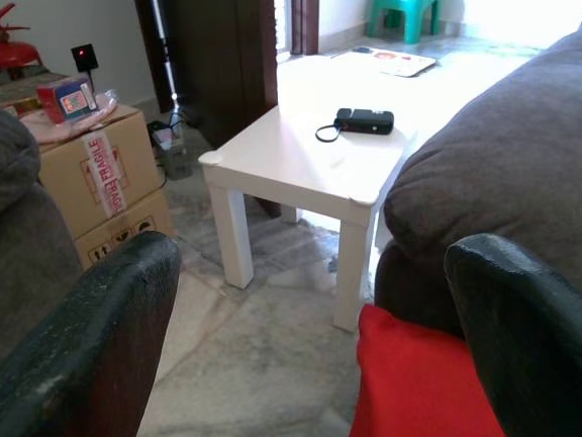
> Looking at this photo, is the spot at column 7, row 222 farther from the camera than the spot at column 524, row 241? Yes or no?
Yes
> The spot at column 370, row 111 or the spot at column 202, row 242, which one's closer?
The spot at column 370, row 111
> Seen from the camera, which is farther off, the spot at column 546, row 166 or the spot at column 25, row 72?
The spot at column 25, row 72
